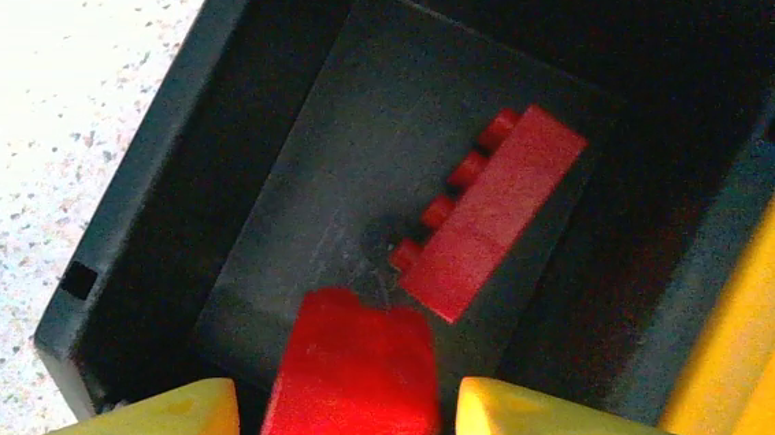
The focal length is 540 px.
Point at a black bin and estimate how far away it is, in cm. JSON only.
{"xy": [386, 8], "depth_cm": 18.7}
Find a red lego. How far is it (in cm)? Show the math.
Location: (505, 188)
Edges: (416, 297), (551, 116)
Apparent span = sqrt((551 - 416)**2 + (297 - 116)**2) = 226 px
Real span ~ 6.3 cm
Depth = focal length * real span / apparent span = 540 * 6.3 / 226 = 15.1 cm
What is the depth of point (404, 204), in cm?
18.3
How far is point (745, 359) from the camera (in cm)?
10.0
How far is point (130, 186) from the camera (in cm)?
11.3
